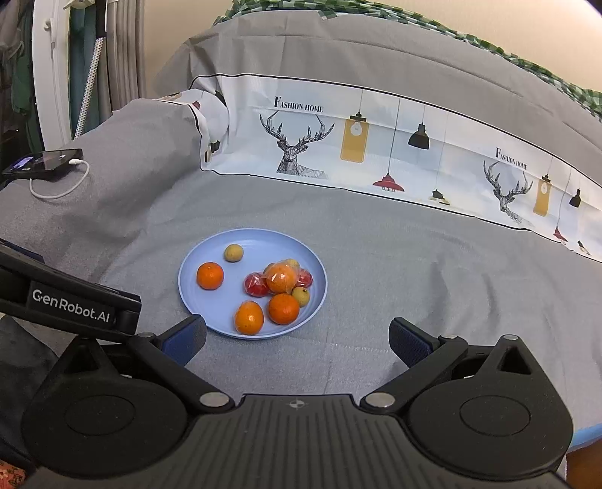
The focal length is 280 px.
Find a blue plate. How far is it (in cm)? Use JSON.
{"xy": [264, 246], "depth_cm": 43.3}
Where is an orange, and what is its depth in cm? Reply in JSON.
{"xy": [210, 274], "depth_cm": 35.3}
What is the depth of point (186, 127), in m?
0.515
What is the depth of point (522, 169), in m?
0.592
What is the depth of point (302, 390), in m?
0.275
